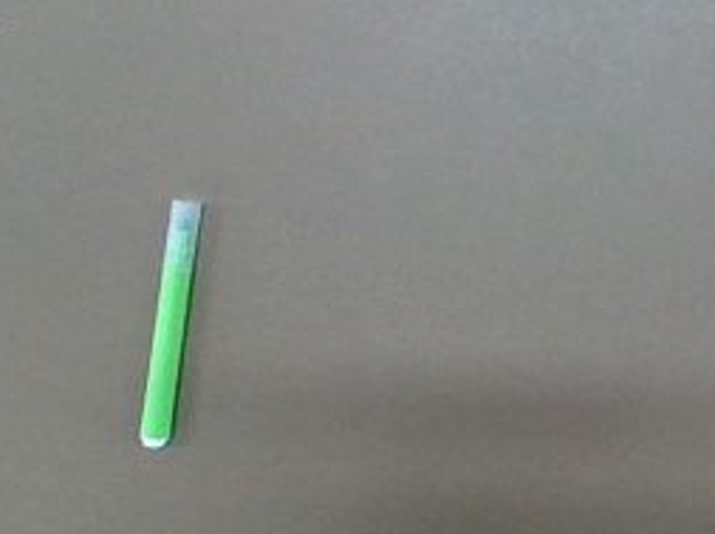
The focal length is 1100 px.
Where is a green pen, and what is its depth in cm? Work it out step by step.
Location: (182, 230)
Opposite edges: (154, 448), (186, 202)
Size in the image = sqrt((186 - 154)^2 + (448 - 202)^2) = 248 px
Physical size: about 13.3 cm
Depth = focal length * physical size / size in the image = 1100 * 13.3 / 248 = 59.0 cm
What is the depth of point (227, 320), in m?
0.580
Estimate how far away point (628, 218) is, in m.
0.564
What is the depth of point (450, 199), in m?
0.570
